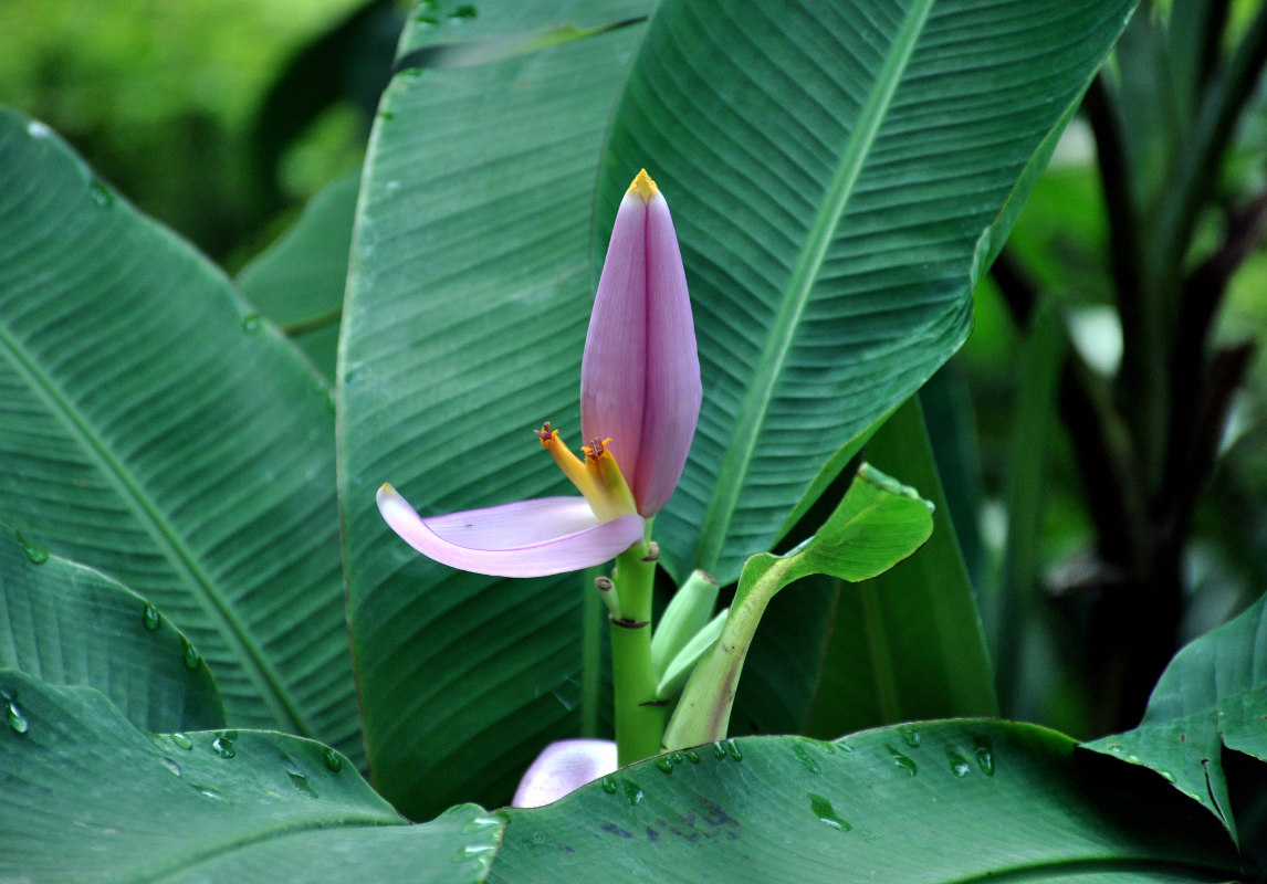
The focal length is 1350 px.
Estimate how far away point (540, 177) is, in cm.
69.6
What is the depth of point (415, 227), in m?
0.674
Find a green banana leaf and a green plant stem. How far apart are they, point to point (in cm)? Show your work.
Green banana leaf: at (875, 816), depth ≈ 49.0 cm
Green plant stem: at (636, 660), depth ≈ 53.7 cm
Offset in the image plane ≈ 9.9 cm
Depth offset = 53.7 - 49.0 = 4.7 cm
Straight-line distance = √(offset in the image plane² + depth offset²) = √(9.9² + 4.7²) = 11.0 cm
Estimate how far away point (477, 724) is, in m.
0.616
